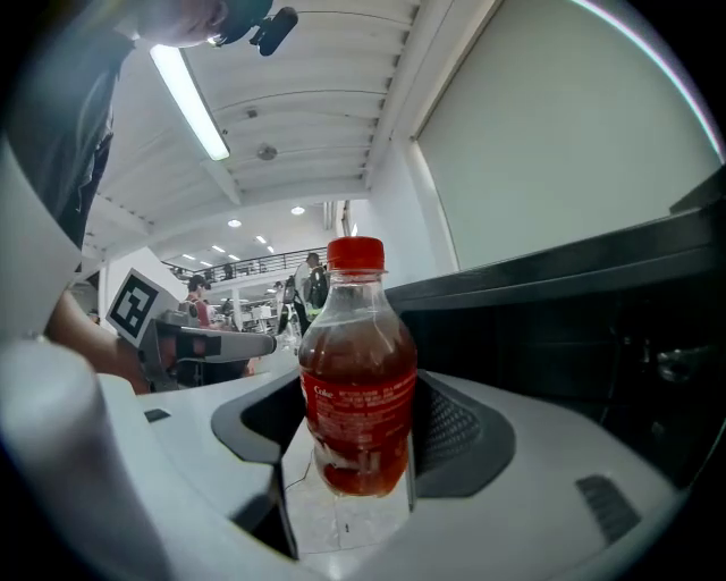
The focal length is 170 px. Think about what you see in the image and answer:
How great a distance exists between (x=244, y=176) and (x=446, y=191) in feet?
8.19

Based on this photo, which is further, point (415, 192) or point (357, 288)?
point (415, 192)

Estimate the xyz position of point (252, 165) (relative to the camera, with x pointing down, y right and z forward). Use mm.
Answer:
(-1554, -1413, 1692)

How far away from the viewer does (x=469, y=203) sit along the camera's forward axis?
1.11 meters

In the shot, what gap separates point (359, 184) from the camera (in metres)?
2.53

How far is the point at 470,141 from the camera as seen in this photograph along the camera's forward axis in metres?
0.89

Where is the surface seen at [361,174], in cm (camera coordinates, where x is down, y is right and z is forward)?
(-178.2, -2.5, 243.2)

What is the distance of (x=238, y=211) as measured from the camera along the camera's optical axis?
2.15 m

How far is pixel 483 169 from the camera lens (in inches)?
34.81

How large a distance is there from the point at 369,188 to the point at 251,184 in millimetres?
1799

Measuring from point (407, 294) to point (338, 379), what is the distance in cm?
16.7

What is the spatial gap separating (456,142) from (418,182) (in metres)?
0.49

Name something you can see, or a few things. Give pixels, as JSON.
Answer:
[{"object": "clear plastic cola bottle", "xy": [357, 376]}]

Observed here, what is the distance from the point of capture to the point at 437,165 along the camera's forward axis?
4.276 feet

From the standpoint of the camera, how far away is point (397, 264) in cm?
206.7

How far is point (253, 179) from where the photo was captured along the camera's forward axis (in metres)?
1.95

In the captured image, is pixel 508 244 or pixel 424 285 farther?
pixel 508 244

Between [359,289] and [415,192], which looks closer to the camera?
[359,289]
